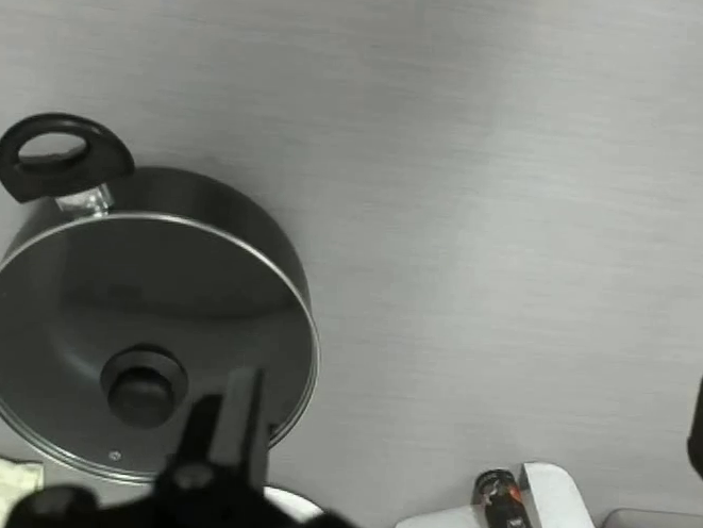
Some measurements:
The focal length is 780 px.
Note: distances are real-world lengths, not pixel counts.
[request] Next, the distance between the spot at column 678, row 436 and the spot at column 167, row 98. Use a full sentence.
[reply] Measured in 3D, the distance from the spot at column 678, row 436 to the spot at column 167, row 98 is 23.4 in.
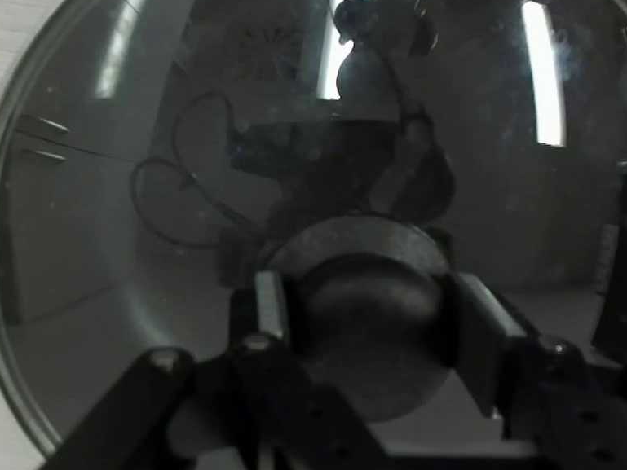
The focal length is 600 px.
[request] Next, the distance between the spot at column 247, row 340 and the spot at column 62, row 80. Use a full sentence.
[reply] Measured in 3D, the distance from the spot at column 247, row 340 to the spot at column 62, row 80 is 5.1 in.
